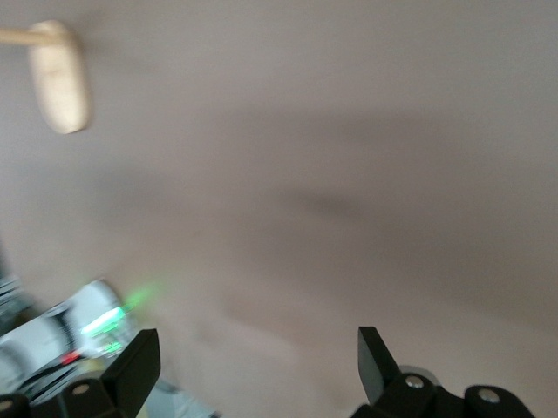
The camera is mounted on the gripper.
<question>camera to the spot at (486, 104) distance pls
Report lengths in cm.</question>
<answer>35.1</answer>
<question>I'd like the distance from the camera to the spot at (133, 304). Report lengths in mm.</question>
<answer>851</answer>
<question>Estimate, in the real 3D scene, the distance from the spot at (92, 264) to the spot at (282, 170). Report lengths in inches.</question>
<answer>26.3</answer>
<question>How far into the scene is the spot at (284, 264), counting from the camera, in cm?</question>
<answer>55.8</answer>
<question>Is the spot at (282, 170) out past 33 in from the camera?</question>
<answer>no</answer>
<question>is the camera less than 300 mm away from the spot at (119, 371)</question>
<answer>yes</answer>
